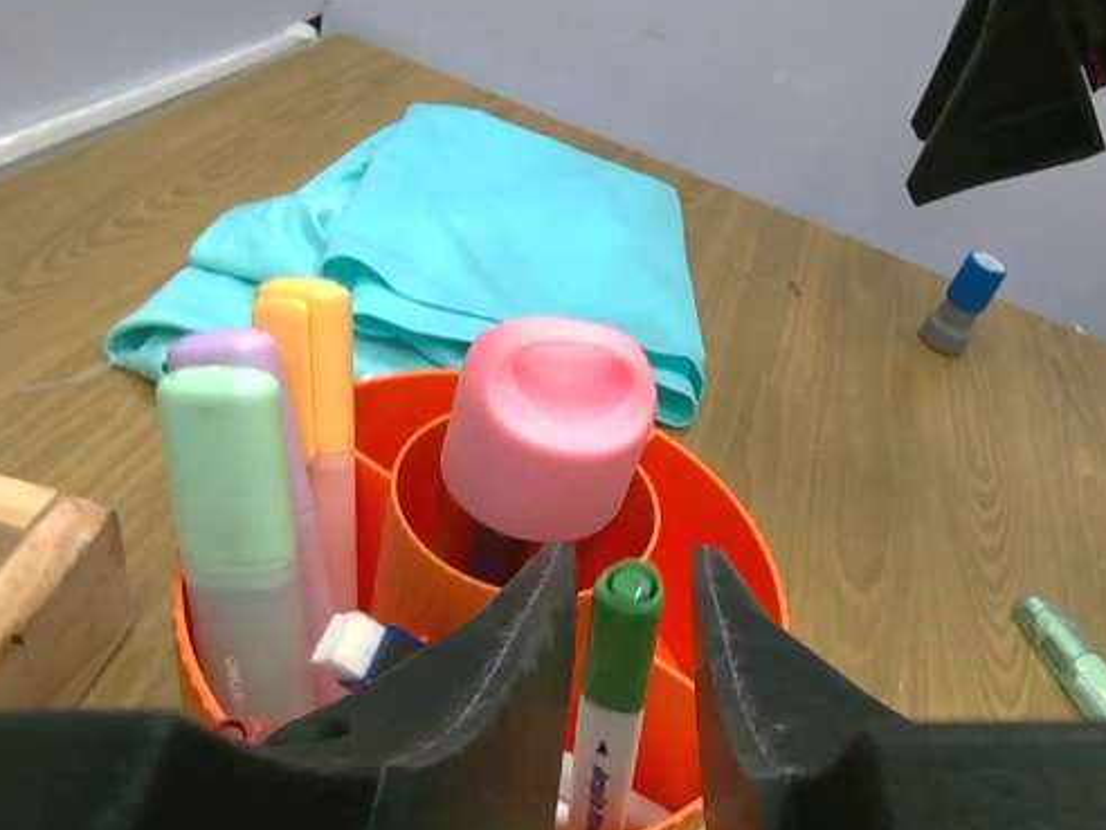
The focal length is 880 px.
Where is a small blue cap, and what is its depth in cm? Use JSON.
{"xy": [972, 291], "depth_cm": 55.6}
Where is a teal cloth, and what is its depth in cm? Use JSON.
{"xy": [457, 223], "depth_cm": 47.3}
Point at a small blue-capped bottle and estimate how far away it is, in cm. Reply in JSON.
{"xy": [947, 331], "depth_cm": 57.4}
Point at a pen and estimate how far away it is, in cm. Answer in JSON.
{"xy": [223, 430], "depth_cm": 17.2}
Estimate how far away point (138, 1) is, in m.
0.51
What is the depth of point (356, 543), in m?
0.23
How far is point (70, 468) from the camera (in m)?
0.31
